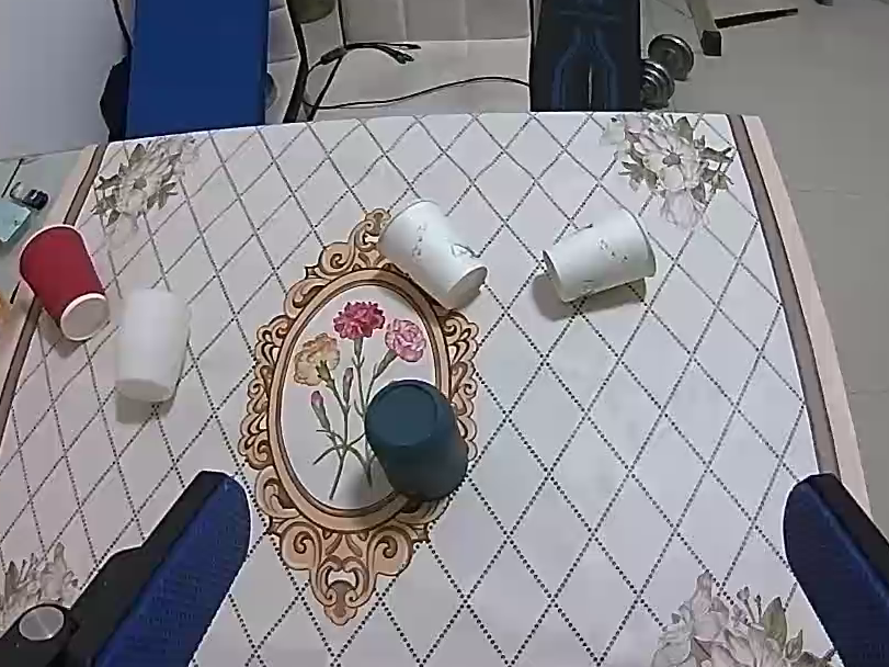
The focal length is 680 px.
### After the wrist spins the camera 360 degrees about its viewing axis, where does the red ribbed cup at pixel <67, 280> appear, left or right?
left

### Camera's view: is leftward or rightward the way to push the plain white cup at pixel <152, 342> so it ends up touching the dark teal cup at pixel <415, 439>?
rightward

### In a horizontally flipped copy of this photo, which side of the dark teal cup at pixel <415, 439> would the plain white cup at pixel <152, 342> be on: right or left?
right

